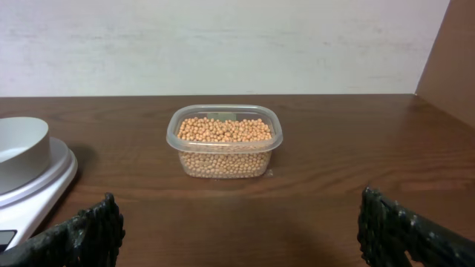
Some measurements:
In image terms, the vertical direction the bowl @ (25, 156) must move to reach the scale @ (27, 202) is down.
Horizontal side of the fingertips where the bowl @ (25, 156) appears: left
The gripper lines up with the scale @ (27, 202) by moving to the left.
